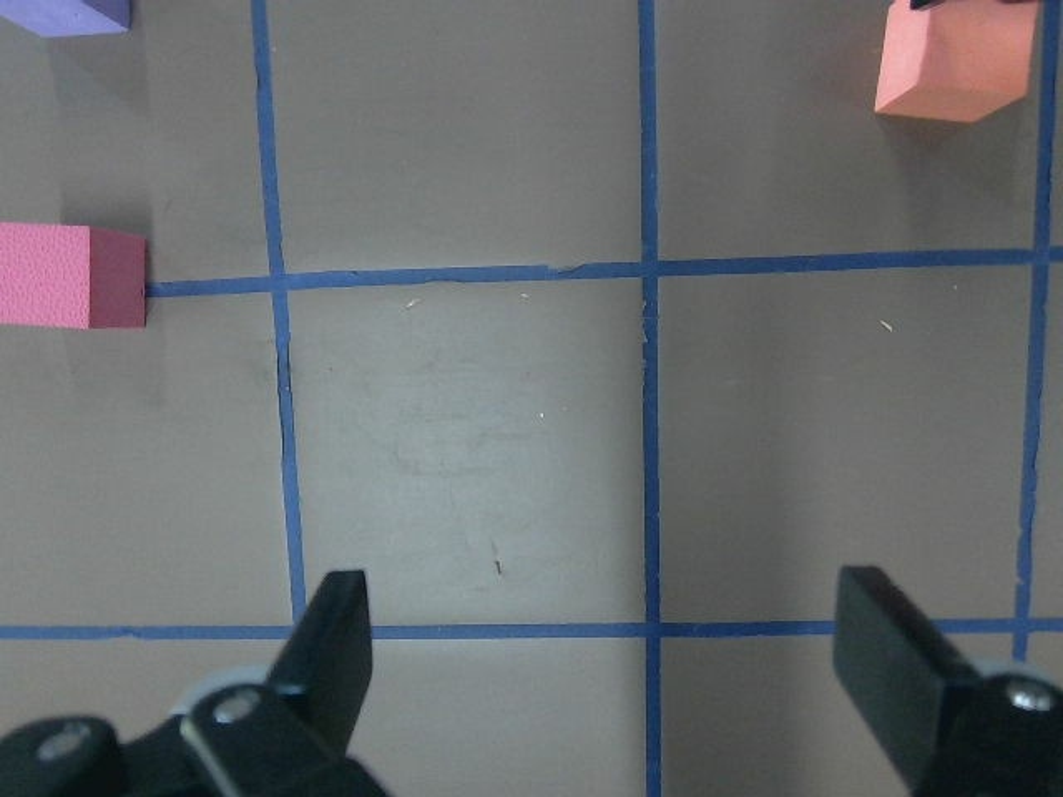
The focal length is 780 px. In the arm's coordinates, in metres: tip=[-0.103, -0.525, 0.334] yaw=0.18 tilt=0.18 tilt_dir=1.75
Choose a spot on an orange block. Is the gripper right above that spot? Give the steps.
Orange block: at (954, 57)
Spot straight below the gripper: (576, 443)
Offset right in the picture ≈ 0.201 m
Offset up in the picture ≈ 0.209 m
Picture right, in the arm's axes = (cos(yaw), sin(yaw)) = (cos(0.18), sin(0.18)) = (0.984, 0.179)
Picture up, in the arm's axes = (-sin(yaw), cos(yaw)) = (-0.179, 0.984)
Move = offset right × picture right + offset up × picture up = 0.201 × (0.984, 0.179) + 0.209 × (-0.179, 0.984) = (0.160, 0.242) m
Goal = tip + move = (-0.103, -0.525) + (0.160, 0.242) = (0.057, -0.283) m
Distance to move = √(0.160² + 0.242²) = 0.290 m
Lined up (within 0.02 m)? 0.290 ≥ 0.02, so no
